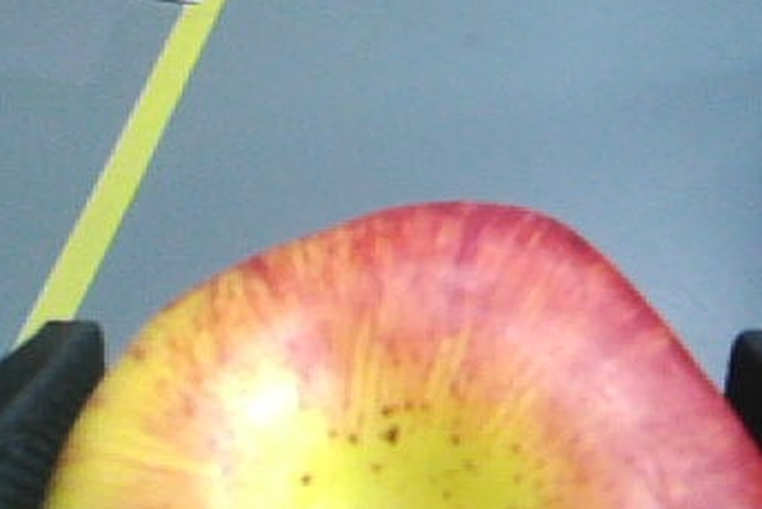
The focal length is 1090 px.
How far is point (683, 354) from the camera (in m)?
0.118
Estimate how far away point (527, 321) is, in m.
0.114
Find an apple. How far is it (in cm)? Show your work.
Position in the image: (412, 461)
Edge pixels: (63, 451), (758, 451)
Apparent size = 758 - 63 = 695 px
Actual size ≈ 7.0 cm
Distance from the camera = focal length · actual size / apparent size = 1090 · 7.0 / 695 = 11.0 cm
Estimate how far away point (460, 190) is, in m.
1.433
